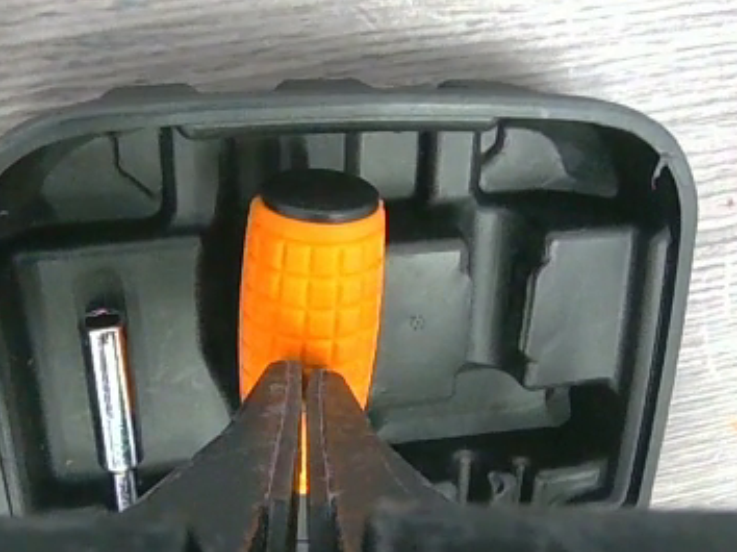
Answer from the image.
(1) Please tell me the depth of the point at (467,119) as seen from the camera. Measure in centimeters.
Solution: 15.0
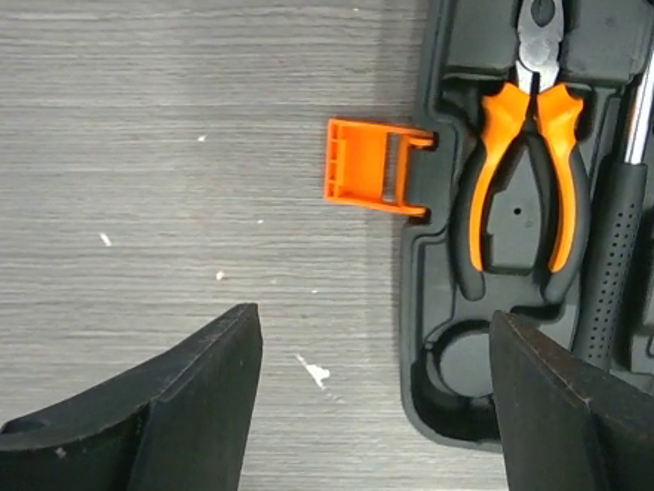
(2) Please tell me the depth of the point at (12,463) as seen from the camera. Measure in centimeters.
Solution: 4.9
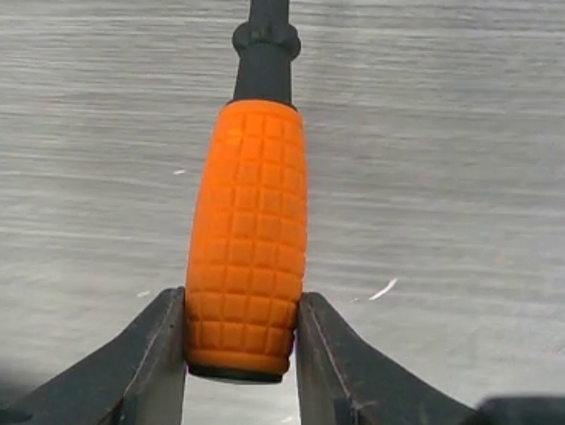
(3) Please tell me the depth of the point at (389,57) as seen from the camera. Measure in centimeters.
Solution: 25.4
